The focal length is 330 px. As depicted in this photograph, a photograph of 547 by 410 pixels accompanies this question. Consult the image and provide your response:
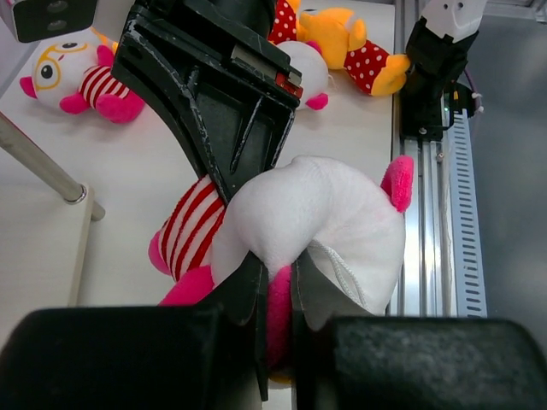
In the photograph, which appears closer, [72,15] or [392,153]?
[72,15]

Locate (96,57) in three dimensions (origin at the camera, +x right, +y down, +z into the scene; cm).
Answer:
(-30.0, -24.5, 54.6)

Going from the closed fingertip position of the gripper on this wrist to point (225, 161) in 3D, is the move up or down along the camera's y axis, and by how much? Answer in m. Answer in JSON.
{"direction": "up", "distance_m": 0.044}

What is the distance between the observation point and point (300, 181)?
0.437ft

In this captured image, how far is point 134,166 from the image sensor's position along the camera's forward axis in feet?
1.758

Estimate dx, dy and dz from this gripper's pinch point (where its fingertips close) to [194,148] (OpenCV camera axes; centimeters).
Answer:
(-5.0, -5.3, 4.6)

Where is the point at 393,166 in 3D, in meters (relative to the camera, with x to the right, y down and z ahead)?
(0.057, -0.019, 0.165)

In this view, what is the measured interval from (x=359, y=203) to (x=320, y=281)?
61 millimetres

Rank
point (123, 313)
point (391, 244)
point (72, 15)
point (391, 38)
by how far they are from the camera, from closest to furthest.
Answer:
point (123, 313), point (391, 244), point (72, 15), point (391, 38)

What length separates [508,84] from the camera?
2.028ft

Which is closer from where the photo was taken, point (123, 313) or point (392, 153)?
point (123, 313)

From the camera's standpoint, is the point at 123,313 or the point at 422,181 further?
the point at 422,181

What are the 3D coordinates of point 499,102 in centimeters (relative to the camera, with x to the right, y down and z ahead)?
(40.2, -18.6, 59.9)

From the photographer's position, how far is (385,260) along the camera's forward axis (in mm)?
148

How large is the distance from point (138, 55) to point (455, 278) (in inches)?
18.31

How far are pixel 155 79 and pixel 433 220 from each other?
44.6cm

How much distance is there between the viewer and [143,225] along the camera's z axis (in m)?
0.492

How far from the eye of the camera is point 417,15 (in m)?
0.699

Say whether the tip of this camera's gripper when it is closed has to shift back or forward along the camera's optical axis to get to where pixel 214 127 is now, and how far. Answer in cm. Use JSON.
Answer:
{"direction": "forward", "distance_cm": 4.2}

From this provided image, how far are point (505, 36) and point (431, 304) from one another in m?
0.594

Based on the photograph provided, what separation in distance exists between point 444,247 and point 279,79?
0.397 meters

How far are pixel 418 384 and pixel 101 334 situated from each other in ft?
0.099

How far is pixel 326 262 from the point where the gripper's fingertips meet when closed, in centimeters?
2.4

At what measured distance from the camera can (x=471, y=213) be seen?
501 millimetres

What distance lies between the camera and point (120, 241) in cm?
48.2

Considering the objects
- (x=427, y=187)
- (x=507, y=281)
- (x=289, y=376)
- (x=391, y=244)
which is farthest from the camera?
(x=427, y=187)

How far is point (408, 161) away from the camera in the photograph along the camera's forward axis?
163 millimetres
